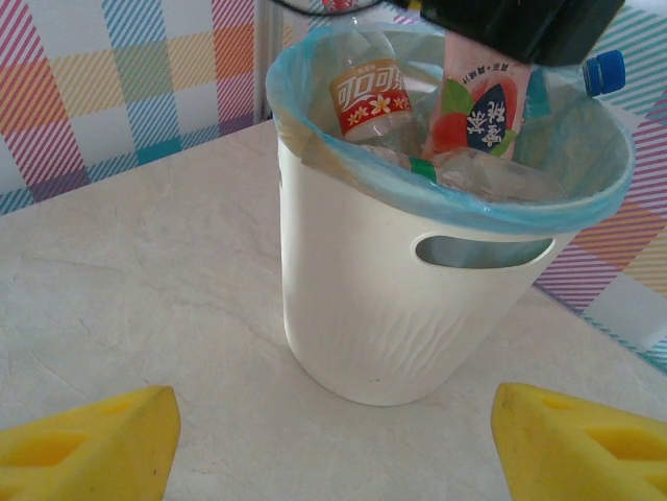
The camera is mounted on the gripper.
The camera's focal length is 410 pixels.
the red-labelled bottle at 370,99-the teal bag at 313,157 closer to camera - the teal bag
more distant of the desk at 136,282 / the surface at 20,418 - the desk at 136,282
viewer distance to the surface at 277,116 - 10.3 inches
the surface at 144,222 behind the surface at 28,305 (depth) - 4.5 inches
the surface at 51,330 camera range - 17.9 inches
the surface at 569,323 z distance from camera - 22.0 inches
